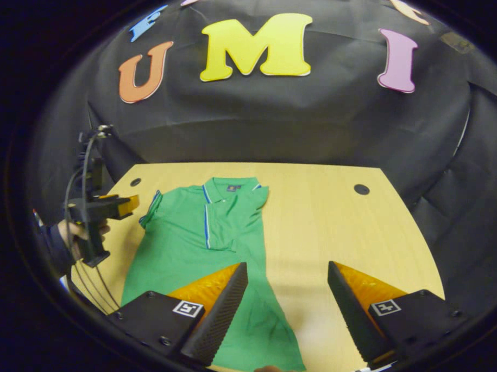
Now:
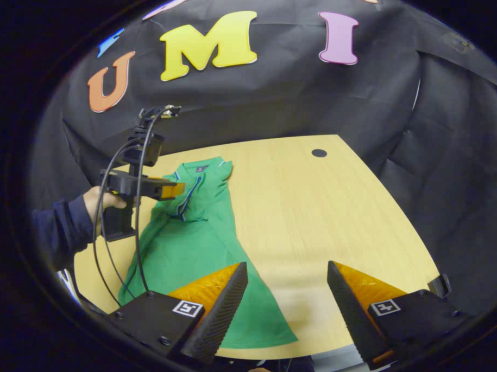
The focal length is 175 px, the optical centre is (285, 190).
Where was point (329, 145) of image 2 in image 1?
[372, 178]
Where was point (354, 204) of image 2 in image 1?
[392, 253]
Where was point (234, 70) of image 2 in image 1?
[284, 81]
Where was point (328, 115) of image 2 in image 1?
[376, 146]
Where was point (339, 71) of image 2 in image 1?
[393, 99]
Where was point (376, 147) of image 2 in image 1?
[415, 185]
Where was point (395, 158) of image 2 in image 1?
[429, 197]
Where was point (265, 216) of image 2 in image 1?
[300, 259]
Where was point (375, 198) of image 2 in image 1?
[412, 247]
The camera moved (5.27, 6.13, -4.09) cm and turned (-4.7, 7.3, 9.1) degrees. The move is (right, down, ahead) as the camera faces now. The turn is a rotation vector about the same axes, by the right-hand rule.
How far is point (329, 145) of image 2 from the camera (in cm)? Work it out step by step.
Match in image 1: (372, 178)
Lens distortion: too large to triangulate
Depth ≈ 65.2 cm
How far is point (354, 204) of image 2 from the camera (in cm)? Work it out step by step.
Match in image 1: (392, 253)
Lens distortion: too large to triangulate
Depth ≈ 40.6 cm
